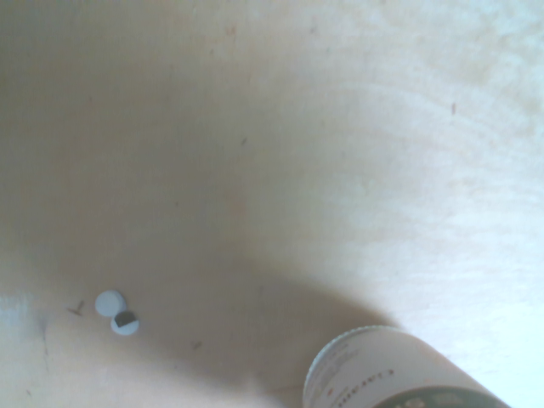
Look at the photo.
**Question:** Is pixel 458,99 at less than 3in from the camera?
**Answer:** No

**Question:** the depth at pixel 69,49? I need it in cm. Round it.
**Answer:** ~17cm

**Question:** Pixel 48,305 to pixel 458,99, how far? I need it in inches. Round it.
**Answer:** ~6in

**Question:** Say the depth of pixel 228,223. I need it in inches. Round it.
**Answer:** ~7in

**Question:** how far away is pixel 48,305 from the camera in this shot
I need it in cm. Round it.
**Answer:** ~17cm

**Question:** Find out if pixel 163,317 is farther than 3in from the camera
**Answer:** Yes

